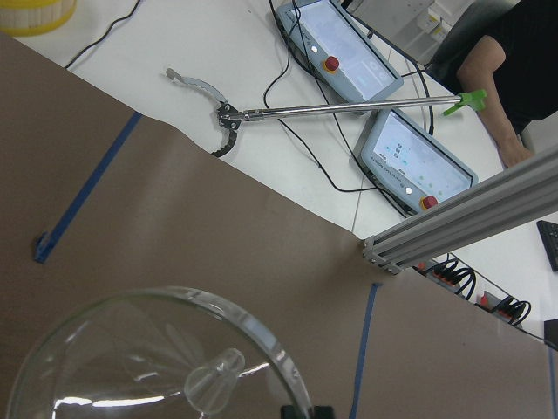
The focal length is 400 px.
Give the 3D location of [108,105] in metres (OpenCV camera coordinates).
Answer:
(-0.213, -0.133, 0.506)

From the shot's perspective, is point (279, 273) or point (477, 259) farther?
point (477, 259)

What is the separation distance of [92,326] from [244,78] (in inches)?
25.12

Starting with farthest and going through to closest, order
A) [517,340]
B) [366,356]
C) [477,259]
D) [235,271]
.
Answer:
[477,259]
[517,340]
[366,356]
[235,271]

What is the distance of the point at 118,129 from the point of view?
0.499 metres

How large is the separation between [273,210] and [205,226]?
0.341 feet

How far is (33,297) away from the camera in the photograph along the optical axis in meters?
0.389

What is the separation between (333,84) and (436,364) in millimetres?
578

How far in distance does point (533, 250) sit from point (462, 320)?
51.5 centimetres

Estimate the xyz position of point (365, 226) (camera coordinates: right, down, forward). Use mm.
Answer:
(169, 30, 787)

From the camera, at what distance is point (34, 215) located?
41.8 cm

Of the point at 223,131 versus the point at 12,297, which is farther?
the point at 223,131

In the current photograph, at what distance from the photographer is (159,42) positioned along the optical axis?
723mm

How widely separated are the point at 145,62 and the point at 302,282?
46.0 centimetres

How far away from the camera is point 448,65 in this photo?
130.7cm

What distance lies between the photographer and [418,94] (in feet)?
3.481

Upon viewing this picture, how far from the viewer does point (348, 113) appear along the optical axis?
0.892 m

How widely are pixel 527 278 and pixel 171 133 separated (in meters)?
0.899

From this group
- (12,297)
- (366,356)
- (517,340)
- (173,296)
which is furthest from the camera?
(517,340)

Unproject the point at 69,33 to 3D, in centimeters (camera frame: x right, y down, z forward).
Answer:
(-33.4, -28.3, 64.2)

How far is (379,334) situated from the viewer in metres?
0.568

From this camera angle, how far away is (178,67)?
28.39 inches

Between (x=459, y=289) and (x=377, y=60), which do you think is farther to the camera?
(x=377, y=60)
